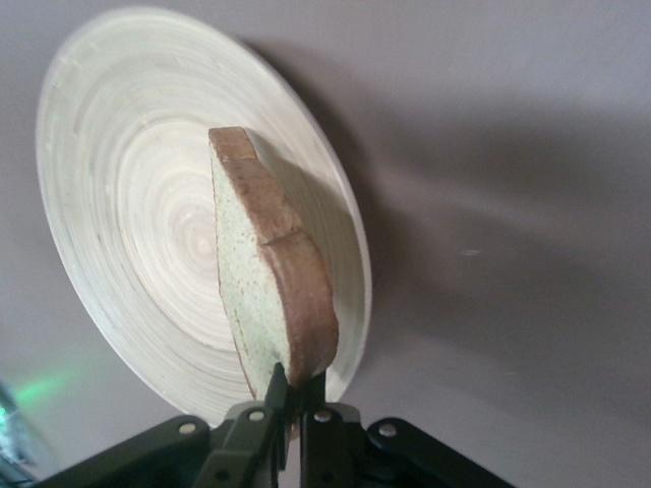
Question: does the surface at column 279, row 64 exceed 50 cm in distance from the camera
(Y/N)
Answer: N

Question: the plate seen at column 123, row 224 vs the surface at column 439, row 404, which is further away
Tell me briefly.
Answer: The plate seen at column 123, row 224, it's more distant.

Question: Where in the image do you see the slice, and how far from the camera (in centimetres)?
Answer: column 267, row 295, 15 cm

